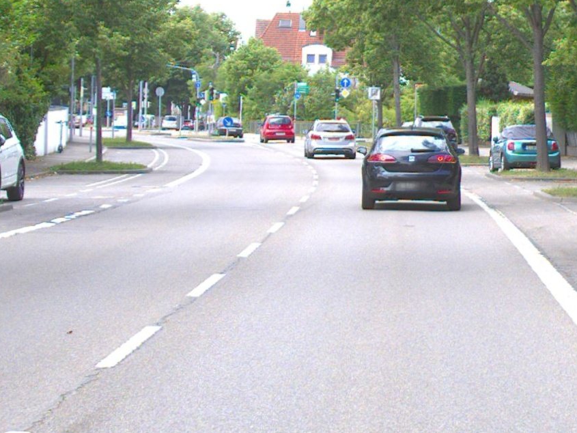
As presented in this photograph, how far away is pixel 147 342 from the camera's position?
1629 centimetres

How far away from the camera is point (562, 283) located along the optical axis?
72.8 feet

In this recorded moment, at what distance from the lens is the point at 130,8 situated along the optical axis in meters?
66.8

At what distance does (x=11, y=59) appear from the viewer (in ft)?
187

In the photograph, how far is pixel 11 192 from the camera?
137ft

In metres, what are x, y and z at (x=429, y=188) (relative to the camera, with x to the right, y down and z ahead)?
(2.38, -0.47, 39.29)

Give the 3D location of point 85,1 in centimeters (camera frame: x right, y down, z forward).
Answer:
(-578, -609, 6677)

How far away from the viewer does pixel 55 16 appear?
64.3 m

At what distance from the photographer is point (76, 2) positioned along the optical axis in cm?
6697

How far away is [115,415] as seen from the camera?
40.3 ft

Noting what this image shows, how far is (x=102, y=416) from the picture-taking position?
12.2m
